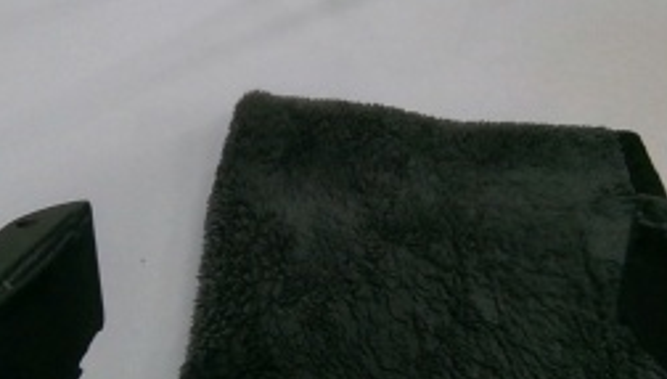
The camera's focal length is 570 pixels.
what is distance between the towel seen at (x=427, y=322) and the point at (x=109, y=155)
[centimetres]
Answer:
11.7 cm
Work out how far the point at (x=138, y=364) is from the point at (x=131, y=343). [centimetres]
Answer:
0.6 cm
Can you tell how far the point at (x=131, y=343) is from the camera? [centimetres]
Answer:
15.2 cm
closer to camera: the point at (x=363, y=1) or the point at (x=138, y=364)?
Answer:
the point at (x=138, y=364)
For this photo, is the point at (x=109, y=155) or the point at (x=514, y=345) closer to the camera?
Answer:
the point at (x=514, y=345)
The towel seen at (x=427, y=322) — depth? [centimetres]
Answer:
15.9 cm
